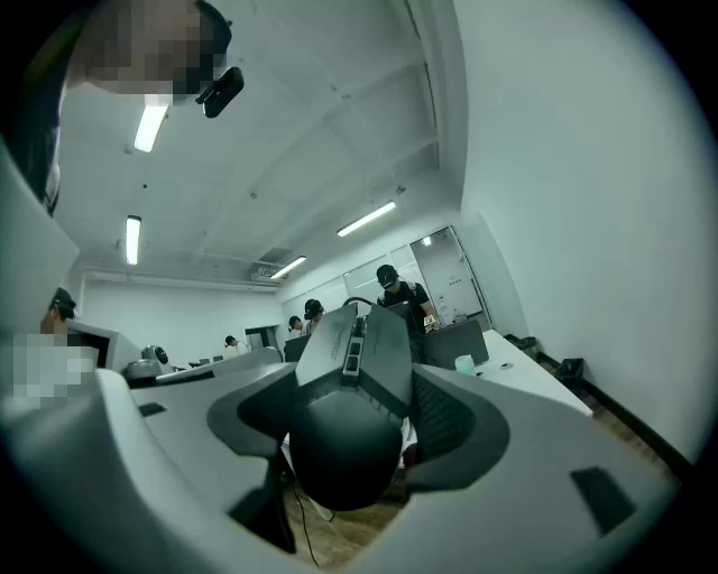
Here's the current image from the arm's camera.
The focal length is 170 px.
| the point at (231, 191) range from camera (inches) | 79.7 |
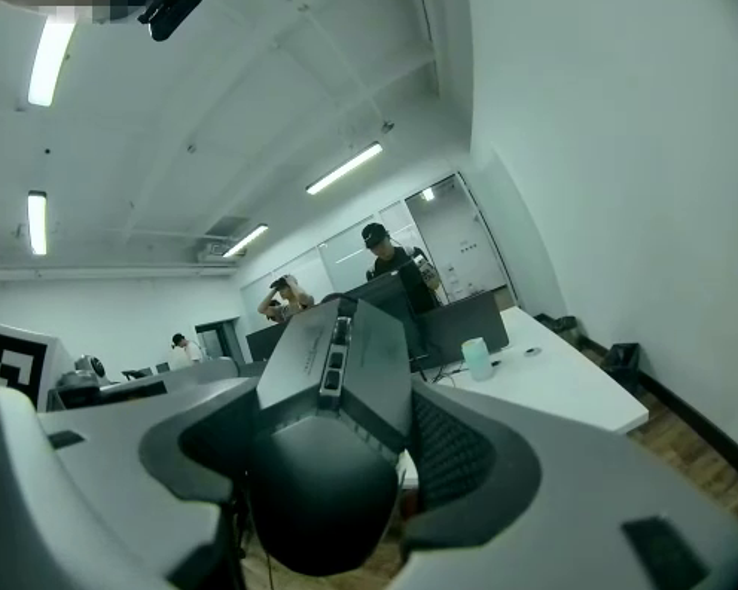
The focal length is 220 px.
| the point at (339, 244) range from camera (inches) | 139.5 |
